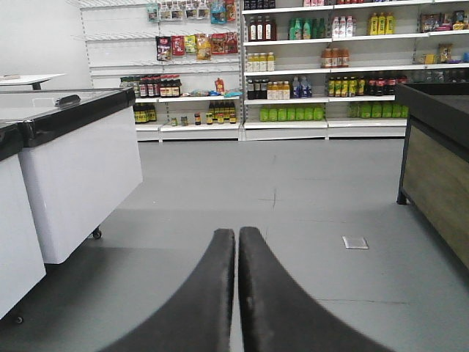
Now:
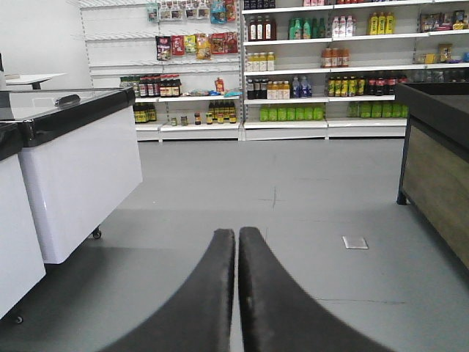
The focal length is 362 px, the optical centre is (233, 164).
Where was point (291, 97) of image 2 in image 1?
[291, 97]
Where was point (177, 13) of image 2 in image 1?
[177, 13]
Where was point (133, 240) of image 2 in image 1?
[133, 241]
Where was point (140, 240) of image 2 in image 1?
[140, 240]
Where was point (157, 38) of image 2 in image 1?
[157, 38]
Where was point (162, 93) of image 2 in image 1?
[162, 93]
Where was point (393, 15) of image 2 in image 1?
[393, 15]
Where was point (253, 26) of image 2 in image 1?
[253, 26]
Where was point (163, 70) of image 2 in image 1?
[163, 70]
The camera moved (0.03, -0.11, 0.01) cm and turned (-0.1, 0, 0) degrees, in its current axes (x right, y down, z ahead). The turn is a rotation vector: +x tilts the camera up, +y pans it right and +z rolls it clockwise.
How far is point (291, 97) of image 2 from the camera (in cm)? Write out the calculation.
Same point in image 1: (291, 97)
Lens distortion: small
With the camera's turn undone = (291, 97) rotated by (0.1, 0, 0) degrees = (291, 96)
Shift in y = 96 - 97 = -1 px, too small to triangulate
Depth by eye ≈ 380.9 cm
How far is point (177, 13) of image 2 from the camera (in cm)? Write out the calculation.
Same point in image 1: (177, 13)
Lens distortion: small
With the camera's turn undone = (177, 13) rotated by (0.1, 0, 0) degrees = (177, 12)
Shift in y = 12 - 13 = -1 px, too small to triangulate
Depth by eye ≈ 386.6 cm
